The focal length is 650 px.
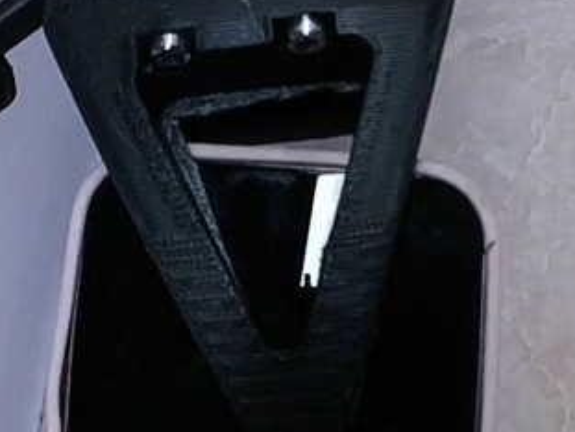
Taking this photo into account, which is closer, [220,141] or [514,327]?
[220,141]

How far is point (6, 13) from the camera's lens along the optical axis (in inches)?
4.68

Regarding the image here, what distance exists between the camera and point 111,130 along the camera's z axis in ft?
0.314

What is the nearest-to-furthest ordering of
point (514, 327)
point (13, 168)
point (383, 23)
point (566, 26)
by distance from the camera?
point (383, 23)
point (514, 327)
point (566, 26)
point (13, 168)

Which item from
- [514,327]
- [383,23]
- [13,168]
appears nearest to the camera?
[383,23]

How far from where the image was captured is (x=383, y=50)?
9.3 cm

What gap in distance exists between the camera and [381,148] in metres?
0.095

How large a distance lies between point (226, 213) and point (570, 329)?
8.62 inches

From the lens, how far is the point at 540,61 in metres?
0.325

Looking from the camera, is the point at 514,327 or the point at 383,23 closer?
the point at 383,23

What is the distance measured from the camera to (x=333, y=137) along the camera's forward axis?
10.8 centimetres

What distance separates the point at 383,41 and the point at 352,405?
0.179 ft

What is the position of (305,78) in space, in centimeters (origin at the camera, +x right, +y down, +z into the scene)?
(0.3, -2.2, 10.2)

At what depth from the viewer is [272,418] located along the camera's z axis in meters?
0.096

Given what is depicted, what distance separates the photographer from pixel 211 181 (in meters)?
0.105

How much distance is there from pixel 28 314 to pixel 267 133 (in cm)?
55.3

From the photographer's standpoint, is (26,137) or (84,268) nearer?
(84,268)

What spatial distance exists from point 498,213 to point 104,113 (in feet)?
0.843

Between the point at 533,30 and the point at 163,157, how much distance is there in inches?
11.77

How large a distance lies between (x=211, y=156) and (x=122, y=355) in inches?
1.45

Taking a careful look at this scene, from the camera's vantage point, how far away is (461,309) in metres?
0.104

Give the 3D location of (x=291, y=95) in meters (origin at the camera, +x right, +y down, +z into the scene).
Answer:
(0.001, -0.020, 0.105)

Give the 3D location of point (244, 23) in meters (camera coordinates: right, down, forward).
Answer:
(-0.006, -0.028, 0.093)
